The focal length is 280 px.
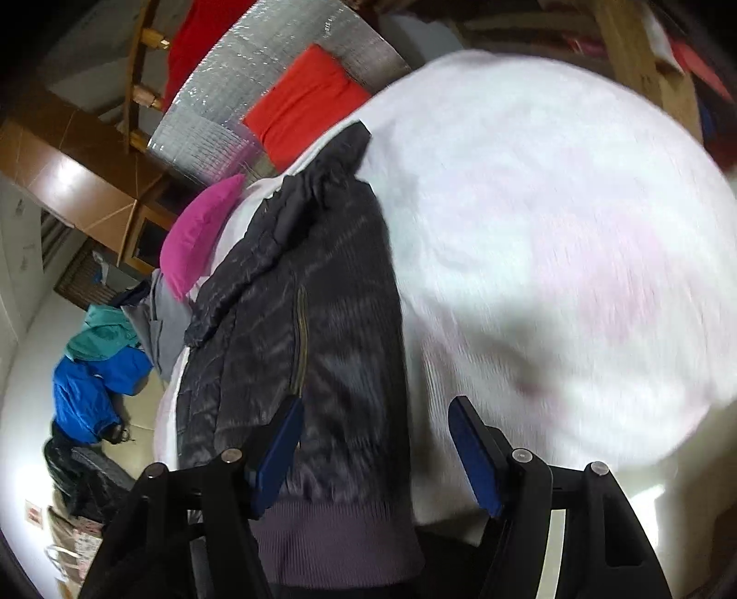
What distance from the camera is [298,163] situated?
0.685 m

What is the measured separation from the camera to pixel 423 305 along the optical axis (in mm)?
195

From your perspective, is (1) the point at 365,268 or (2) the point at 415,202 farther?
(2) the point at 415,202

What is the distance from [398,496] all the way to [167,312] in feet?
3.340

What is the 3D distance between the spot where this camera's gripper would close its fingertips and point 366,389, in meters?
0.047

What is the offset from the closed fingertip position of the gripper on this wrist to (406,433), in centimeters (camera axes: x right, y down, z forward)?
(2.0, 3.2, 3.7)

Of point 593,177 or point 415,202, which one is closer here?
point 593,177

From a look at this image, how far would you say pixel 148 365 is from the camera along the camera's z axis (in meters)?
0.775

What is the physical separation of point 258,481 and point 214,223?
0.831 meters

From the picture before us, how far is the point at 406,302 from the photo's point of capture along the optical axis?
206 millimetres

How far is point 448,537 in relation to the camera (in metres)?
0.123

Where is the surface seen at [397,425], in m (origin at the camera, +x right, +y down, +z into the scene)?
(0.015, 0.062, 0.165)

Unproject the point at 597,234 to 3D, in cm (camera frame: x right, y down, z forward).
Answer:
(13.7, -5.4, 12.6)

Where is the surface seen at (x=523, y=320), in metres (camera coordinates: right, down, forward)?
(0.086, -0.002, 0.146)

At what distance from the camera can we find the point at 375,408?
0.551ft

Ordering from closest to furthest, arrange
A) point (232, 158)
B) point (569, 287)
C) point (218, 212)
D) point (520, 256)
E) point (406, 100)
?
point (569, 287) → point (520, 256) → point (406, 100) → point (218, 212) → point (232, 158)

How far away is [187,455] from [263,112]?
1.080 metres

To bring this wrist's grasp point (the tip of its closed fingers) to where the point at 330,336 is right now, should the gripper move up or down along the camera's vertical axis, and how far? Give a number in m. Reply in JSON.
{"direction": "up", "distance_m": 0.027}

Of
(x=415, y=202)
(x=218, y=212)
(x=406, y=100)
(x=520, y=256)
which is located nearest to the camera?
(x=520, y=256)

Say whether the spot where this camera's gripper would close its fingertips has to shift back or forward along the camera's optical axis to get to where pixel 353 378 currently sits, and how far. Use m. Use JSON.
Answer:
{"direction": "forward", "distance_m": 0.054}

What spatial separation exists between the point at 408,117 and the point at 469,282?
13.38 inches

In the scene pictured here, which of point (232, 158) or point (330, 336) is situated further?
point (232, 158)

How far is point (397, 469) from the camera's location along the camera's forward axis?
6.02 inches

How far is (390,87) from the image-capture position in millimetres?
549

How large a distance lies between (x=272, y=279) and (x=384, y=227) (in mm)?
154

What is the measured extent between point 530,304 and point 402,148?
11.38 inches

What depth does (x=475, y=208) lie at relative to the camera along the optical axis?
0.203 metres
